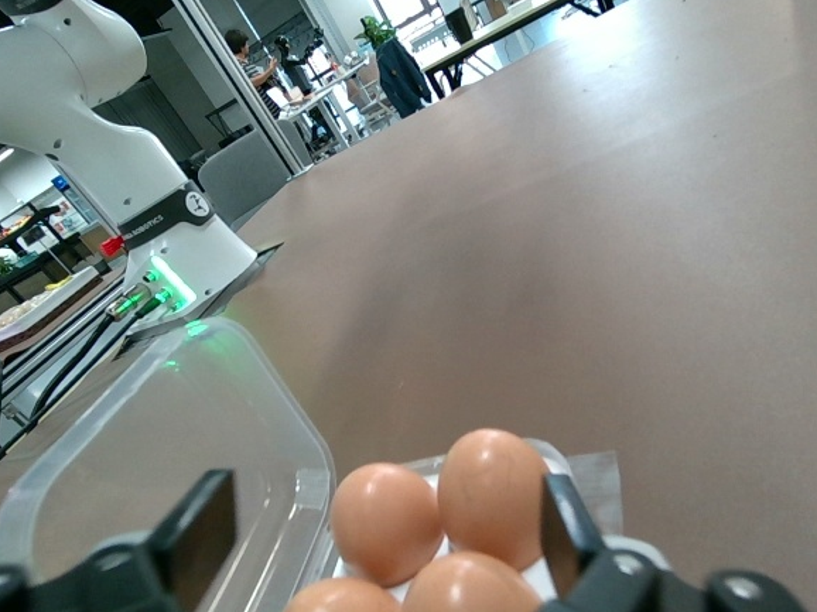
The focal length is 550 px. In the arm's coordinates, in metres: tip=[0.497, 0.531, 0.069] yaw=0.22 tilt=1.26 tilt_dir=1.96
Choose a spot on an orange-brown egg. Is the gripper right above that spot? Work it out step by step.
Orange-brown egg: pixel (386, 527)
Where the gripper would land: (448, 554)
Offset right in the image ≈ -0.018 m
Offset up in the image ≈ 0.010 m
Image right, in the arm's axes = (cos(yaw), sin(yaw)) = (cos(0.22), sin(0.22)) = (0.976, 0.218)
Image up, in the arm's axes = (-sin(yaw), cos(yaw)) = (-0.218, 0.976)
Move = offset right × image right + offset up × image up = -0.018 × (0.976, 0.218) + 0.010 × (-0.218, 0.976) = (-0.020, 0.006) m
Target = tip + move = (0.497, 0.531) + (-0.020, 0.006) = (0.477, 0.537) m
Distance to move = √((-0.020)² + 0.006²) = 0.021 m
Lined up (within 0.02 m)? 0.021 ≥ 0.02, so no
